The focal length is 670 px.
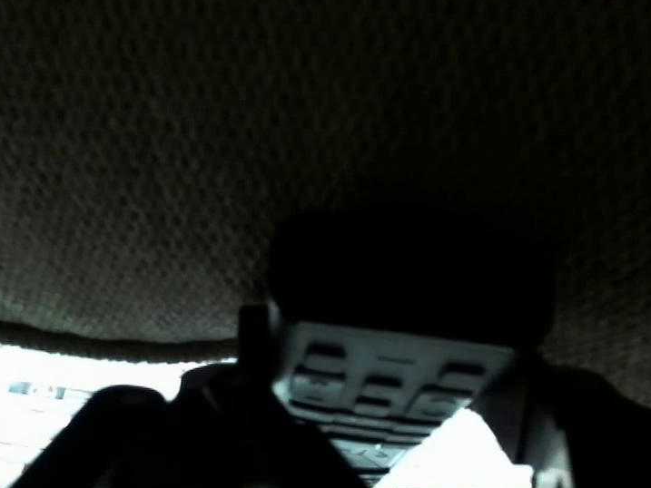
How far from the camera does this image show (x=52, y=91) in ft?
0.410

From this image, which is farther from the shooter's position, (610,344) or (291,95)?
(610,344)

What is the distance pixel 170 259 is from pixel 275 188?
1.27 inches

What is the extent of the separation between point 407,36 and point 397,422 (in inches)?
3.23

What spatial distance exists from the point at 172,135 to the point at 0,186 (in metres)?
0.043

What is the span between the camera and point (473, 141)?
0.126m

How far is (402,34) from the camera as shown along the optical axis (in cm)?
11.8

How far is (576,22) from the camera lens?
11.6 centimetres

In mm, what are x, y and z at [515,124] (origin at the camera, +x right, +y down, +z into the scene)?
(33, -21, 124)

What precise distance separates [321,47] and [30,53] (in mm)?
55

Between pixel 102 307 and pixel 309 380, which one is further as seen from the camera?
pixel 102 307

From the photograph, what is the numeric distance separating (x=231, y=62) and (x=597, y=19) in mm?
61

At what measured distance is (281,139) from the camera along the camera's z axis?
12.7 centimetres

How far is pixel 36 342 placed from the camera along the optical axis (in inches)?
7.74

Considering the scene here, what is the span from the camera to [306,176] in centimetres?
13.2

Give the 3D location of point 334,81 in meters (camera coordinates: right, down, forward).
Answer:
(0.001, -0.029, 0.122)

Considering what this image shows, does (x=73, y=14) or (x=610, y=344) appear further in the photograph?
(x=610, y=344)

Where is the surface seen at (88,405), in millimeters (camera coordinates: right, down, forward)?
(-41, 28, 111)

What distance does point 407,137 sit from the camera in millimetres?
126

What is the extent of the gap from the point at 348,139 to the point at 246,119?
19 millimetres

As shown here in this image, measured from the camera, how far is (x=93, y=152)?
0.431 feet
